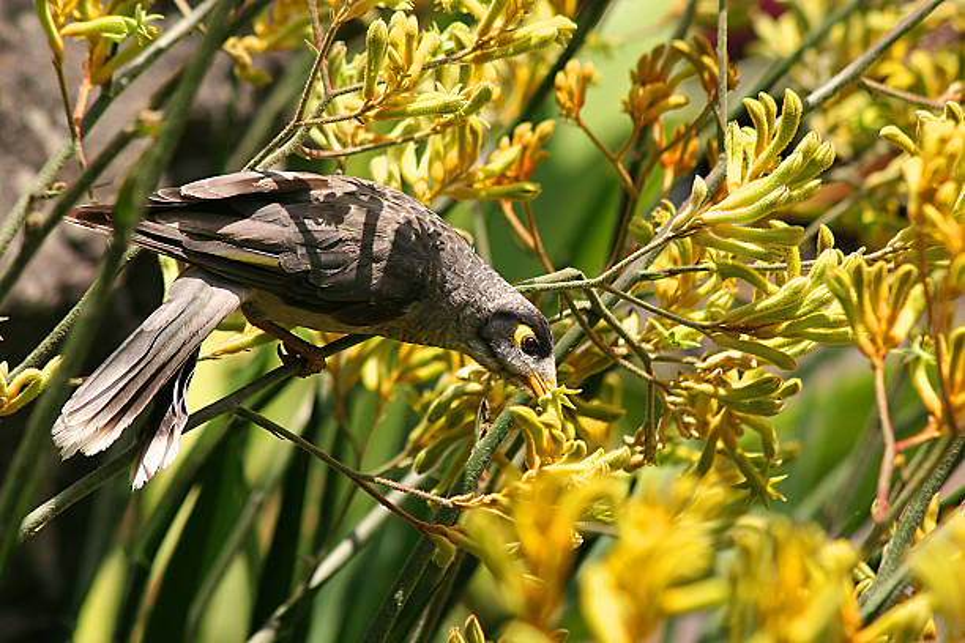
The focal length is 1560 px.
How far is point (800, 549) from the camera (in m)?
0.384
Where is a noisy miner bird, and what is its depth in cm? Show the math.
Pixel: (295, 286)
Opposite edges: (63, 408), (489, 267)
Span in pixels = sqrt((489 - 63)^2 + (408 - 267)^2) = 449 px
Physical span: about 18.5 cm
Distance from the camera = focal length * physical span / span in pixels = 1560 * 18.5 / 449 = 64.3 cm
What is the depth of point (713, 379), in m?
0.550
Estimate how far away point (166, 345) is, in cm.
60.2
